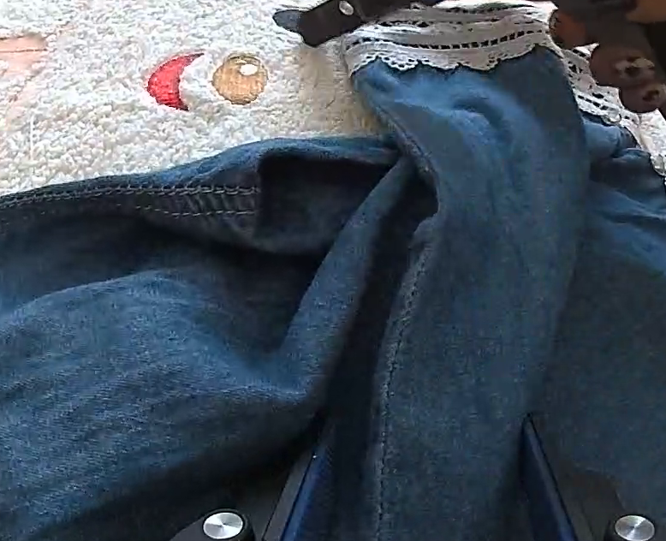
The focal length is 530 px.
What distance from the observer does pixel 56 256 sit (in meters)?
0.123

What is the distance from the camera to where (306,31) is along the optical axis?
228mm

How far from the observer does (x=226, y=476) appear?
0.303 feet

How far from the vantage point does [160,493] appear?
8.6 centimetres

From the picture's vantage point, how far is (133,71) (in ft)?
0.657

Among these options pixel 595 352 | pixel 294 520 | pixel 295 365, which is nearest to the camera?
pixel 294 520

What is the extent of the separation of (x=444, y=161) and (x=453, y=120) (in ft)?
0.095

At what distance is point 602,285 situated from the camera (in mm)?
157

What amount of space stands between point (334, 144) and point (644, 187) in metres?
0.168

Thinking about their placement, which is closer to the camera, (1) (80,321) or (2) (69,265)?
(1) (80,321)

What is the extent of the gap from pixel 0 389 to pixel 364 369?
7.9 centimetres

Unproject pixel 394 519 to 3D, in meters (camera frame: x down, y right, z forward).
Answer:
(0.049, 0.011, 0.096)

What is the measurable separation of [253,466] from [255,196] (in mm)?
60

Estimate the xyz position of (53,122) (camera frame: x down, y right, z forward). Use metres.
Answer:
(-0.056, -0.110, 0.177)

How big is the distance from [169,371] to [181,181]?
0.157 feet

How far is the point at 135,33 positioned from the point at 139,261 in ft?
0.493

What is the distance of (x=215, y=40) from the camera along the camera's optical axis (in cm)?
22.1

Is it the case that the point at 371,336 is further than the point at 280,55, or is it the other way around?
the point at 280,55

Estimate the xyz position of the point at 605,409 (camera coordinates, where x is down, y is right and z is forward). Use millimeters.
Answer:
(40, 78, 133)

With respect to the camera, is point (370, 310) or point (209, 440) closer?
point (209, 440)

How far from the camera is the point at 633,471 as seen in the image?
4.83 inches

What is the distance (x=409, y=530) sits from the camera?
0.095m

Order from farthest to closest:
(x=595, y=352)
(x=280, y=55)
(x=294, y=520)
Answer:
(x=280, y=55), (x=595, y=352), (x=294, y=520)
